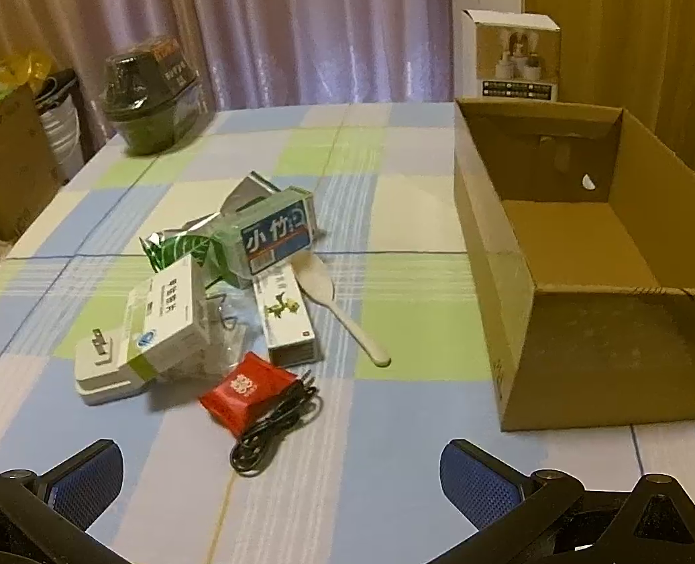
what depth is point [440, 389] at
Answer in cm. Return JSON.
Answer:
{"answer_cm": 37.0}
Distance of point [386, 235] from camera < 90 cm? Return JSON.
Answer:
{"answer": true}
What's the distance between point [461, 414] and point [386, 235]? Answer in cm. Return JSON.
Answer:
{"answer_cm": 23.8}
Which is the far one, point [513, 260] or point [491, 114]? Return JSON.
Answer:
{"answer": "point [491, 114]"}
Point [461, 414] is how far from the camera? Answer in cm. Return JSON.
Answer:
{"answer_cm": 35.2}
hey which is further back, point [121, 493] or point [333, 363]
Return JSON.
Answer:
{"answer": "point [333, 363]"}
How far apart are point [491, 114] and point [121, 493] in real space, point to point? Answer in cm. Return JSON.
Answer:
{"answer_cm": 50.1}
